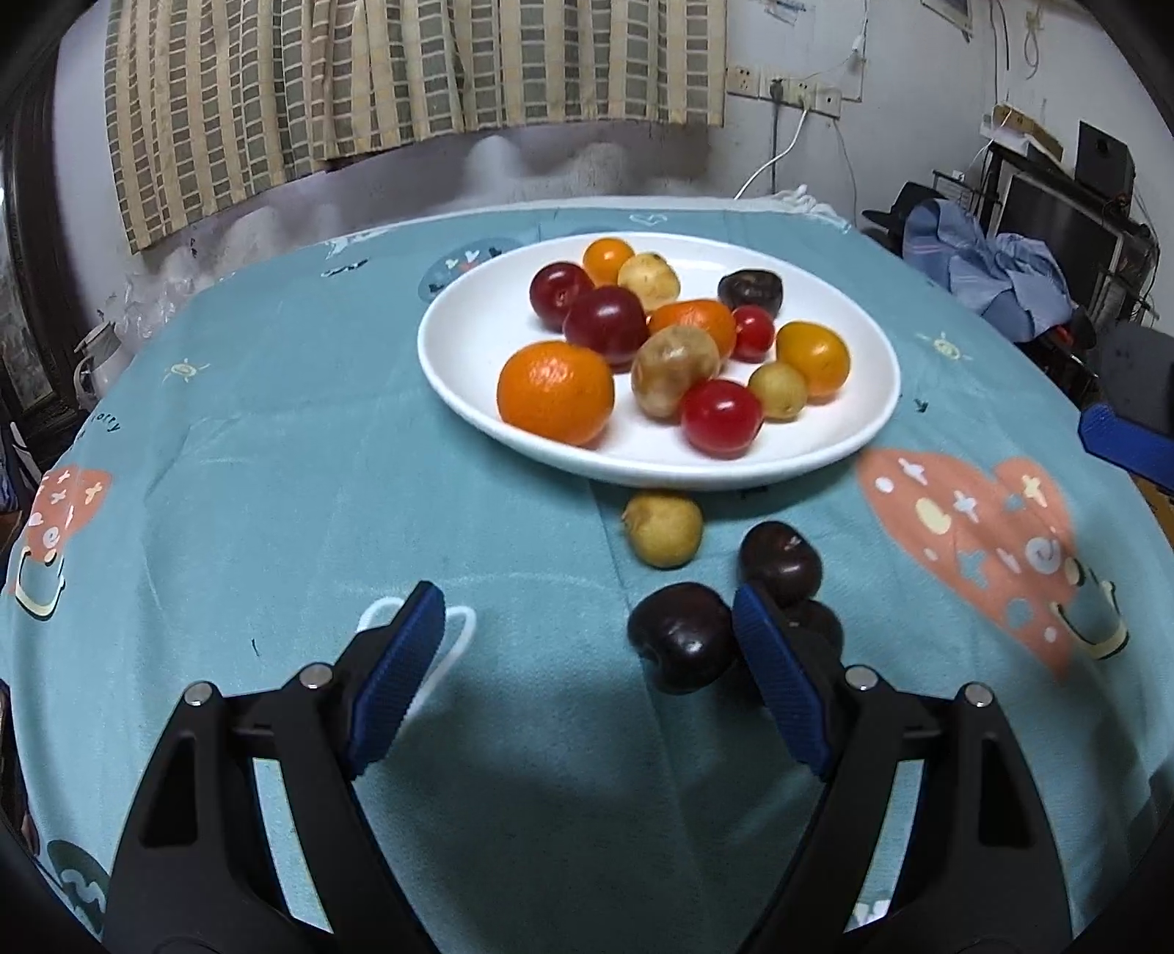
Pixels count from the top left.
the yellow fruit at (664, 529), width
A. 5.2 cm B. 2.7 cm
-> B
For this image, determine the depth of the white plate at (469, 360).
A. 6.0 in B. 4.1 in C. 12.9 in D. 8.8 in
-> D
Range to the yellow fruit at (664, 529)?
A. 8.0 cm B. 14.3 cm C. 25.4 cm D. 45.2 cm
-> B
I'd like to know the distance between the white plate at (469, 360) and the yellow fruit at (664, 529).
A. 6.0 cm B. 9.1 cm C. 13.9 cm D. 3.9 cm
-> C
